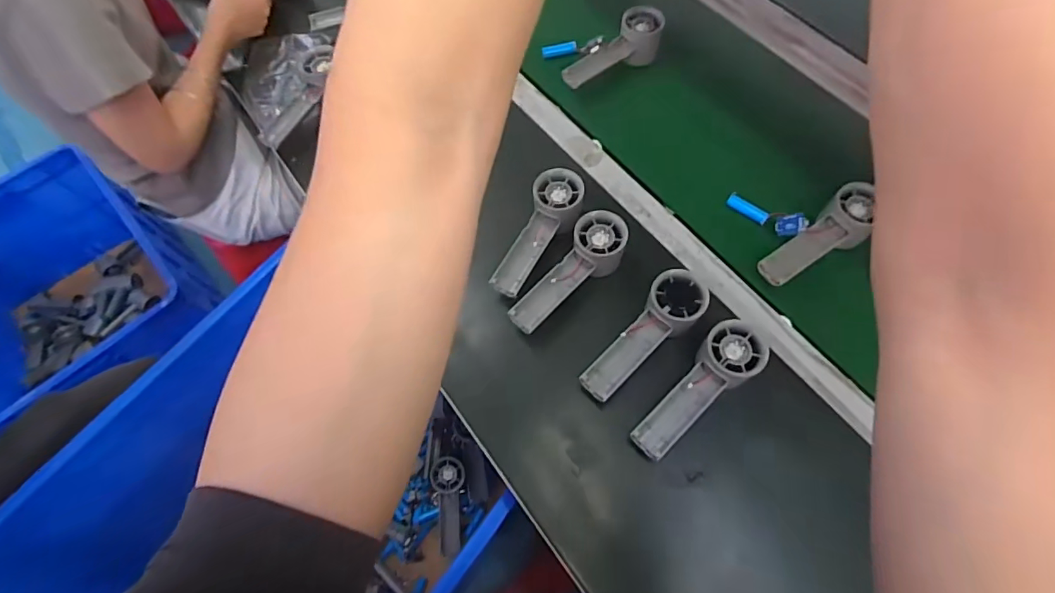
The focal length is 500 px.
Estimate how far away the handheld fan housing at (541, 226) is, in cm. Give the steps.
Opposite edges: (570, 169), (511, 298)
Actual size ≈ 16.5 cm
Apparent size = √((570 - 511)² + (298 - 169)²) = 142 px
Distance = focal length · actual size / apparent size = 500 · 16.5 / 142 = 58.1 cm
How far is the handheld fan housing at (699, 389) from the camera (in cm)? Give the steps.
Opposite edges: (631, 440), (757, 331)
Actual size ≈ 16.6 cm
Apparent size = √((757 - 631)² + (440 - 331)²) = 167 px
Distance = focal length · actual size / apparent size = 500 · 16.6 / 167 = 49.7 cm
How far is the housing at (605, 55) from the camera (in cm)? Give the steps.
Opposite edges: (574, 89), (658, 9)
Actual size ≈ 16.4 cm
Apparent size = √((658 - 574)² + (89 - 9)²) = 116 px
Distance = focal length · actual size / apparent size = 500 · 16.4 / 116 = 70.7 cm
